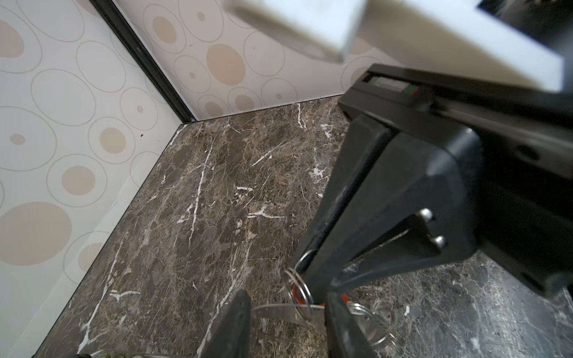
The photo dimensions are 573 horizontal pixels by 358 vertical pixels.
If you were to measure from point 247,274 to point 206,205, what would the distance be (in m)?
0.171

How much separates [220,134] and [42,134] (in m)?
0.330

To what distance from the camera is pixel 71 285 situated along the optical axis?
45.0 centimetres

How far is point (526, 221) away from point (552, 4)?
2.86 inches

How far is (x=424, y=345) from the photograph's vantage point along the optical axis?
0.750 feet

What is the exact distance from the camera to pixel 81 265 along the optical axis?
468 millimetres

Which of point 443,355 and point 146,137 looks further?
point 146,137

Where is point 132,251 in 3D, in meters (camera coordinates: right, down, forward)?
(-0.298, 0.131, 0.437)

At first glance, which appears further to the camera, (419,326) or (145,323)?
(145,323)

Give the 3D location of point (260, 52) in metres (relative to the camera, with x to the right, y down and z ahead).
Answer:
(-0.064, -0.289, 0.543)

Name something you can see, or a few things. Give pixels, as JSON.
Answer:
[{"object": "red-orange tag", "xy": [295, 295]}]

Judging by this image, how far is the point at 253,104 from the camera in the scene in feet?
2.177

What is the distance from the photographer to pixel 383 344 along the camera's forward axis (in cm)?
23.9

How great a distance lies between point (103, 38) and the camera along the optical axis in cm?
52.1

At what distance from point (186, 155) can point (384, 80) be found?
0.550 m

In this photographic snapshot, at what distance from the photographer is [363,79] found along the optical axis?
117 mm

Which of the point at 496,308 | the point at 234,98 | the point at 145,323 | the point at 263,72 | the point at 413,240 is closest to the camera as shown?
the point at 413,240

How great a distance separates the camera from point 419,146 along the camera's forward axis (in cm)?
7.3
